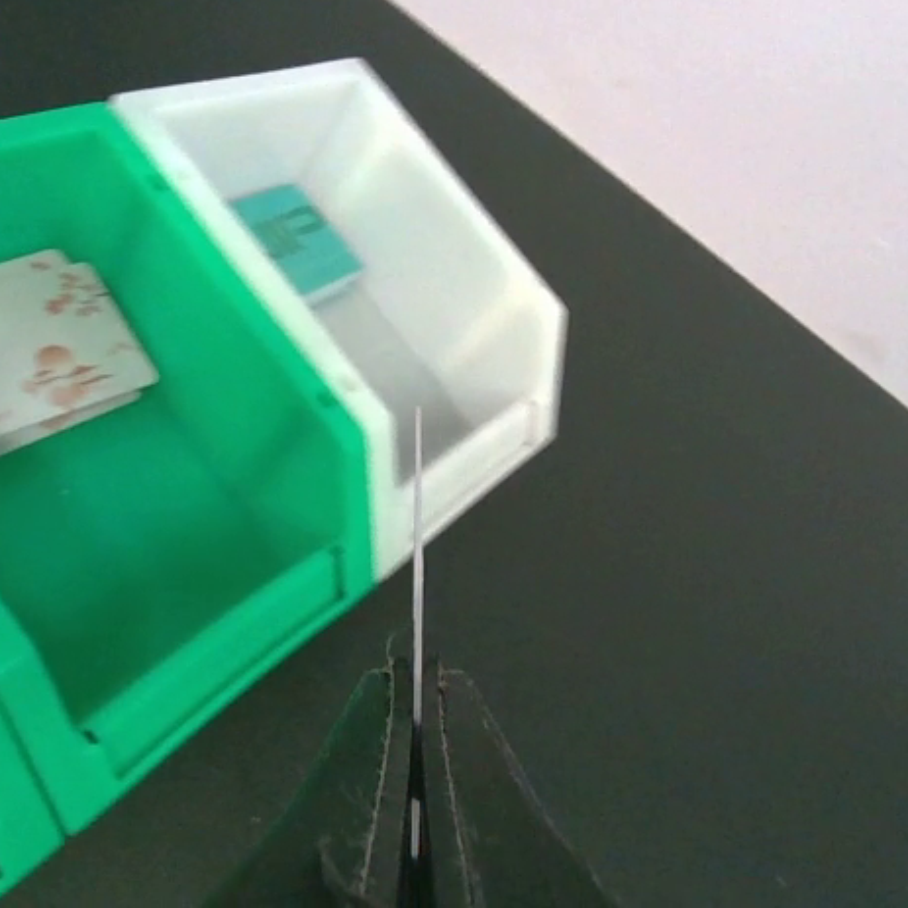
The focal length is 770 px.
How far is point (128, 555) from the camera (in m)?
0.262
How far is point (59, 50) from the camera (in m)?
0.358
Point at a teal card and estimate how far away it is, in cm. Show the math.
Location: (299, 238)
Endpoints: (259, 191), (341, 291)
Size in the image = √((341 − 259)² + (291 − 191)²) = 129 px
Real size ≈ 5.8 cm
Depth = focal length × real size ÷ size in the image = 770 × 5.8 ÷ 129 = 34.6 cm
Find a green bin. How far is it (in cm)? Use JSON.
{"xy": [153, 557], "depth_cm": 26.6}
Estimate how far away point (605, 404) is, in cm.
42.8
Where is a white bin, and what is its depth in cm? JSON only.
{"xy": [450, 302], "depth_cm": 34.5}
